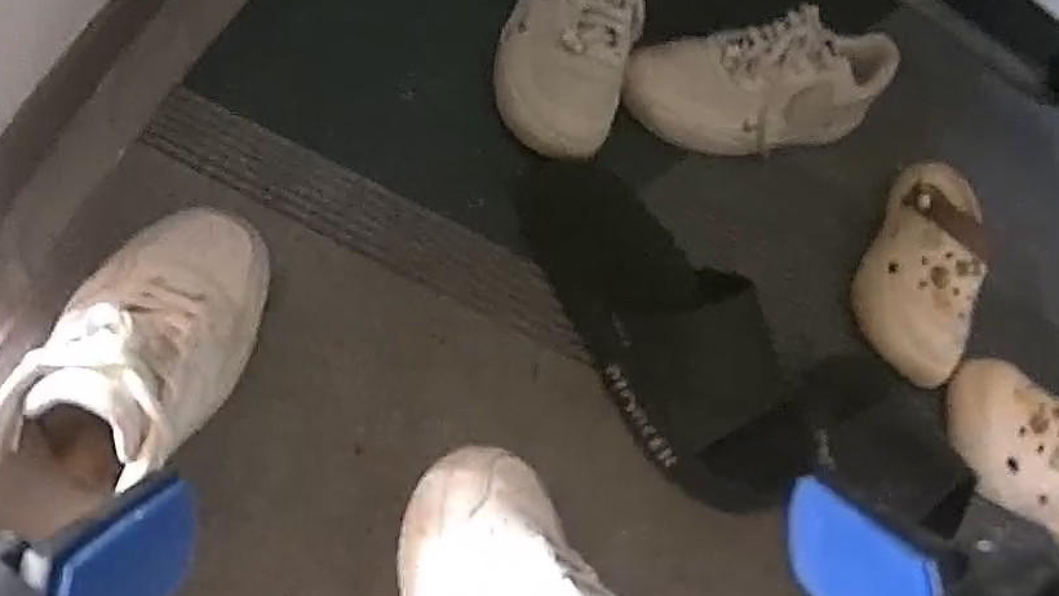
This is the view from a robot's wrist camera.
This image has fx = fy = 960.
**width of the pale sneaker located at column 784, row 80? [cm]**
11.0 cm.

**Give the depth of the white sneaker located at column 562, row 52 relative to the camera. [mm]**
748 mm.

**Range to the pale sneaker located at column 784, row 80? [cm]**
80.3 cm.

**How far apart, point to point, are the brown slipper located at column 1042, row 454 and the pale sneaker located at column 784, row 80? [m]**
0.395 m.

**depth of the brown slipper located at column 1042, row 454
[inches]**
28.0 in.

